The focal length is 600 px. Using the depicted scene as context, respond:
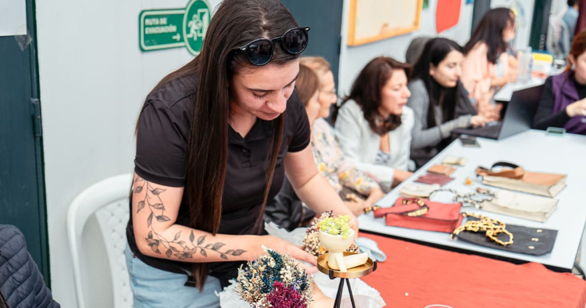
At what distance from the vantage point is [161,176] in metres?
1.46

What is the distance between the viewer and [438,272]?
6.36 ft

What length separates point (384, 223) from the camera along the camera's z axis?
2357 millimetres

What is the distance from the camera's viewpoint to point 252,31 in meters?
1.39

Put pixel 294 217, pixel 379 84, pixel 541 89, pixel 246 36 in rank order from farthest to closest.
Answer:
pixel 541 89 > pixel 379 84 > pixel 294 217 > pixel 246 36

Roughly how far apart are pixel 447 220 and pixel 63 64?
1536 millimetres

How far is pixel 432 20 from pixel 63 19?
4.89 metres

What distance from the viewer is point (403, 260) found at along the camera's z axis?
2025 mm

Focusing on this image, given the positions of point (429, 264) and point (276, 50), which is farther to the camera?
point (429, 264)

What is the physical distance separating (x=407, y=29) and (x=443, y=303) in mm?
4260

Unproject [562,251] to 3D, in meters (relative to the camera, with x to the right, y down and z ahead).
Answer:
(0.95, 0.35, 2.14)

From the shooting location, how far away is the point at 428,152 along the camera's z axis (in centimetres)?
422

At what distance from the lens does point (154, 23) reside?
8.68 ft

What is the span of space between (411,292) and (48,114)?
55.8 inches

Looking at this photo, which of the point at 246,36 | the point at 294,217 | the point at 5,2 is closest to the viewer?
the point at 246,36

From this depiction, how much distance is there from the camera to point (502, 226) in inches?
87.7

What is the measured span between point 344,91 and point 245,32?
263 centimetres

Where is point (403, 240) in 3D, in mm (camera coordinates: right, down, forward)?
(410, 318, 2236)

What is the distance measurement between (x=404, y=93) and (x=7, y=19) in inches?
84.1

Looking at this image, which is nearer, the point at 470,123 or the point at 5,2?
the point at 5,2

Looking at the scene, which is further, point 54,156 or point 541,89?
point 541,89

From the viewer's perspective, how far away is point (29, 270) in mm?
1554

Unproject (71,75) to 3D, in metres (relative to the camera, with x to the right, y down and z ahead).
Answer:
(-0.83, -0.29, 2.27)
